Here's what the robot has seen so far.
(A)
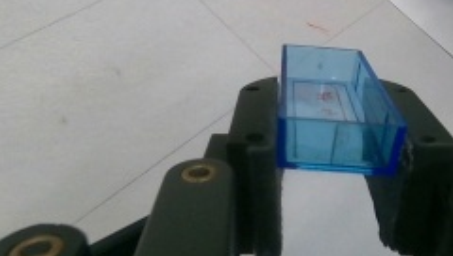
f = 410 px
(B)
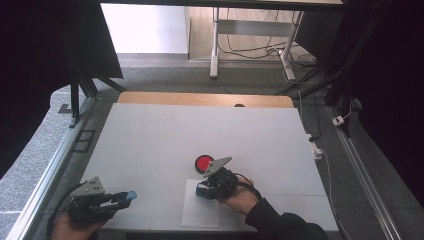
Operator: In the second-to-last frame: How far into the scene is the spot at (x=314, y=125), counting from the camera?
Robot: 9cm
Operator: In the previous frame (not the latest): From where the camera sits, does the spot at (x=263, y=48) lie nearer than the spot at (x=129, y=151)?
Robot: no
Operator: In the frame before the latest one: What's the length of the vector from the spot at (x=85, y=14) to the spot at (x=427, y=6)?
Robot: 20cm
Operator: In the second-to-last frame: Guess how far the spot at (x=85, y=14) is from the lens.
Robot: 23cm
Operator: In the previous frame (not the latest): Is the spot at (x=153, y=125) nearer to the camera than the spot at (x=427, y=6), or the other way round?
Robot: the spot at (x=153, y=125)
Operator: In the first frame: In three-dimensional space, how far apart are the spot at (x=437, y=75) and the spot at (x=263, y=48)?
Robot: 10cm
